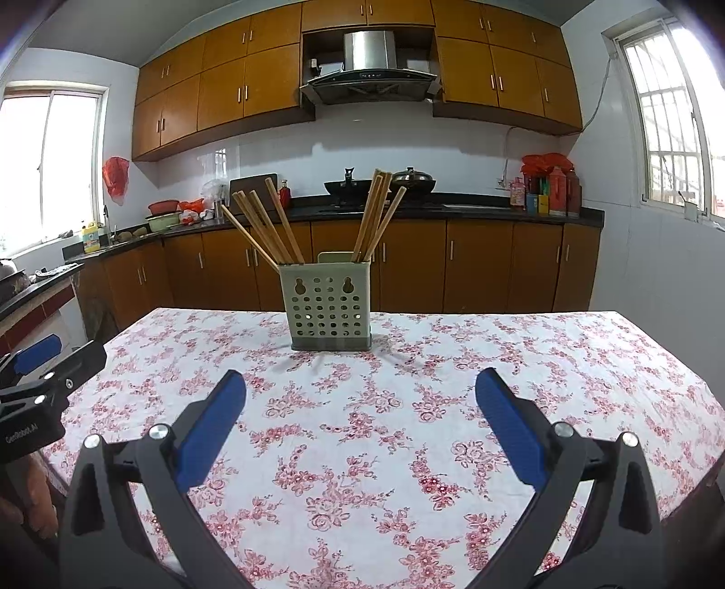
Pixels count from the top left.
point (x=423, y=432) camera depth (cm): 26.6
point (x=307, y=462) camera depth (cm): 23.2
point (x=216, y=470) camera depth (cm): 20.9
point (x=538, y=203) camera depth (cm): 164.1
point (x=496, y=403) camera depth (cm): 9.3
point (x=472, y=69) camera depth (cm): 123.8
